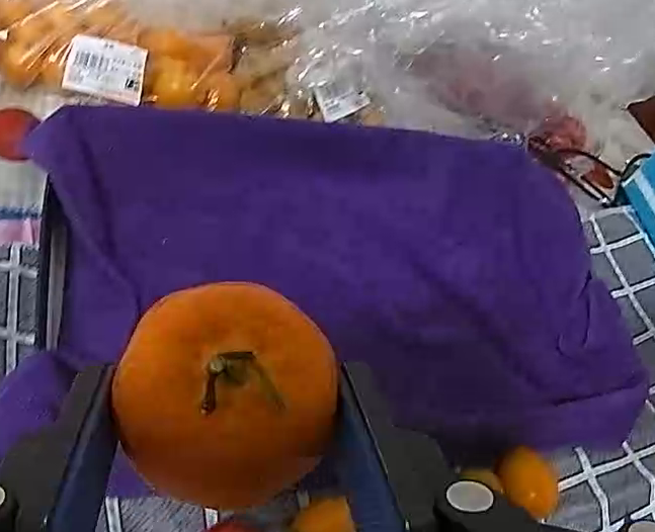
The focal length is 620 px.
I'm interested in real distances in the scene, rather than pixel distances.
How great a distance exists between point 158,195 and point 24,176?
0.264 ft

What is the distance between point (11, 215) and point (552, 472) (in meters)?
0.316

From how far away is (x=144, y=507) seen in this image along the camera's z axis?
0.243 metres

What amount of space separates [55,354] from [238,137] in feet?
0.585

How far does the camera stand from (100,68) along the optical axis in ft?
1.201

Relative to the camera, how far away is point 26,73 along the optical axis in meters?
0.363

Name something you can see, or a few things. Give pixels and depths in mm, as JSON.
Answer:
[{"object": "stem-up mandarin", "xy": [225, 394], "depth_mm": 96}]

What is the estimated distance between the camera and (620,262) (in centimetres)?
44.8

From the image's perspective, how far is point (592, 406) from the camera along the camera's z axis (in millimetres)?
314

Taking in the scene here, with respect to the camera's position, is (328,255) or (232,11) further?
(232,11)

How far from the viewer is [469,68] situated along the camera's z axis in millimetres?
405

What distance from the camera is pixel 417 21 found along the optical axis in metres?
0.386

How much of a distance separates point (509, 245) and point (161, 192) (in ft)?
0.768

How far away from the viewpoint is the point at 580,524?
302mm

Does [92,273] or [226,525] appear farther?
[92,273]

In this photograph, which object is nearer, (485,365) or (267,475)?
(267,475)

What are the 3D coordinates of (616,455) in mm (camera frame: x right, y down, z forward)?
(178, 115, 339)

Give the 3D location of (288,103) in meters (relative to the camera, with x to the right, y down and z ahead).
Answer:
(-0.025, -0.107, 0.401)
